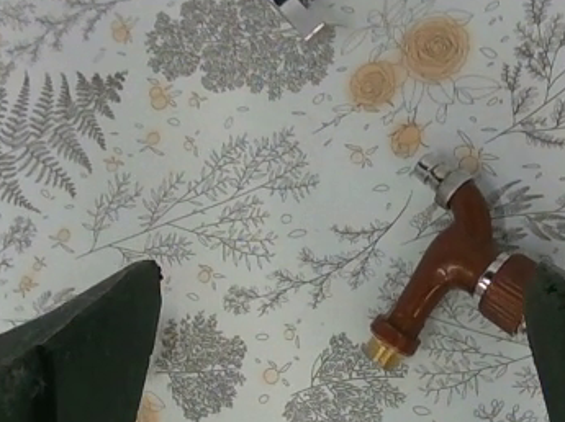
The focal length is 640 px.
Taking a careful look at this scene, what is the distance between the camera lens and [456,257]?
31.6 cm

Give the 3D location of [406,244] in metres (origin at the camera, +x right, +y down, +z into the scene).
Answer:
(0.069, 0.019, 0.351)

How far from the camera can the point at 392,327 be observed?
12.71 inches

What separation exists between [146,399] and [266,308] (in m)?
0.095

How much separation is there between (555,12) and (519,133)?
7.1 centimetres

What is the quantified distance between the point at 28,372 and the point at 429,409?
0.917 ft

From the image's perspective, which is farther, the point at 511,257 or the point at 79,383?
the point at 511,257

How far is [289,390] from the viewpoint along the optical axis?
365 millimetres

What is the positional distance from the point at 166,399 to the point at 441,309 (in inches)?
6.84

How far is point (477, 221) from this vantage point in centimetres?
31.7

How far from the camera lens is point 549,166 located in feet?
1.077

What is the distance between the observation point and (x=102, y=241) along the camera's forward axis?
425 millimetres

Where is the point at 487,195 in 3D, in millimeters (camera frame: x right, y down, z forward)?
(111, -8, 339)

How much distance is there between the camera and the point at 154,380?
398mm

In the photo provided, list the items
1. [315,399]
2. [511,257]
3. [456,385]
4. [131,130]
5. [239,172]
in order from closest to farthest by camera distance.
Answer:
[511,257]
[456,385]
[315,399]
[239,172]
[131,130]

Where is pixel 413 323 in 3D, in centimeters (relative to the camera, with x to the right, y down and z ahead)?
(6.7, 5.7, 32.4)

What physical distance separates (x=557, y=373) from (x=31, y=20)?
1.481 feet

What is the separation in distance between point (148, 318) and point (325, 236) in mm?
229

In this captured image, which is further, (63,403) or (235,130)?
(235,130)

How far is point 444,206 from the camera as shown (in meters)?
0.329

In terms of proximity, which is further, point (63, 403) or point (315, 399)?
point (315, 399)

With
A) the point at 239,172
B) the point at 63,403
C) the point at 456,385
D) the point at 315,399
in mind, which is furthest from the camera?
the point at 239,172

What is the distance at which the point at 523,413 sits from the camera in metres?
0.318
